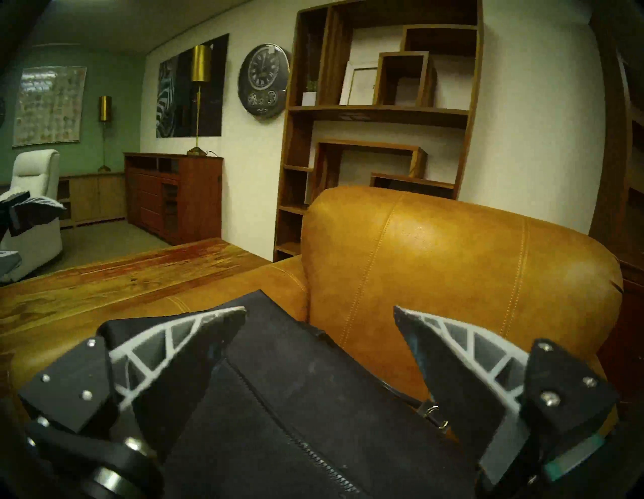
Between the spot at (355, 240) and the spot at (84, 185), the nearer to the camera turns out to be the spot at (355, 240).
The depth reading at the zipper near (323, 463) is 15.7 centimeters.
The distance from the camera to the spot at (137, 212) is 293.1 centimeters.
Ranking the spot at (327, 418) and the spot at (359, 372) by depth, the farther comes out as the spot at (359, 372).
